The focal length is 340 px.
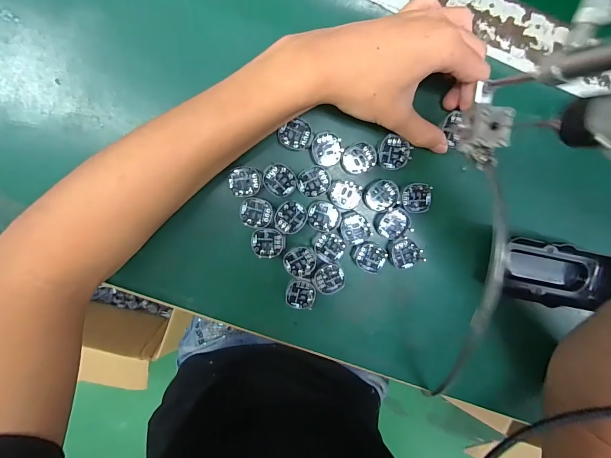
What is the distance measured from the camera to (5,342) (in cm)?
18.8

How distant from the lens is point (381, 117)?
24.6 centimetres

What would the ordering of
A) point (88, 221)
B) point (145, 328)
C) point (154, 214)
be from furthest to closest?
point (145, 328), point (154, 214), point (88, 221)

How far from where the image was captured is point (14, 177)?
27.5cm

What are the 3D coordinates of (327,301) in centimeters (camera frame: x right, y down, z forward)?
(2.0, 6.7, 30.8)

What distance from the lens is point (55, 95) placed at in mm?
266

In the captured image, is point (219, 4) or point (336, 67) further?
point (219, 4)

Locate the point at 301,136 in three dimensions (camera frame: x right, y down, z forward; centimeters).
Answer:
(-0.3, -7.6, 27.4)

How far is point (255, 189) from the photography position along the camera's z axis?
27.7cm

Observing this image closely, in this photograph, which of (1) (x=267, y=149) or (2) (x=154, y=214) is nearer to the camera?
(2) (x=154, y=214)

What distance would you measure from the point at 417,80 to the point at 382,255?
5.50 inches

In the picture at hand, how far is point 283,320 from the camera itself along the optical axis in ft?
1.000

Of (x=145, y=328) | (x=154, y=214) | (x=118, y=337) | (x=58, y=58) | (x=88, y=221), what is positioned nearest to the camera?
(x=88, y=221)

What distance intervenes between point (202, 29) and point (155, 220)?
0.153 meters

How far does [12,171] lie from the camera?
0.899 feet

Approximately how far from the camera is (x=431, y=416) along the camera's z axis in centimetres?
112.5

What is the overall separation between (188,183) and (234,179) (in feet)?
0.155

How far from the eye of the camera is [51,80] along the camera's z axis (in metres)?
0.265

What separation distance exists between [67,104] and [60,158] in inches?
1.70

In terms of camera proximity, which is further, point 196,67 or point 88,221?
point 196,67

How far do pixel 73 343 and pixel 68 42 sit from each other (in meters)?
0.230

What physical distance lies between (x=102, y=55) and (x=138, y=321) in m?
0.913

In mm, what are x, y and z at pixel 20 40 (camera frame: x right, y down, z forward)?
(-222, -147, 261)
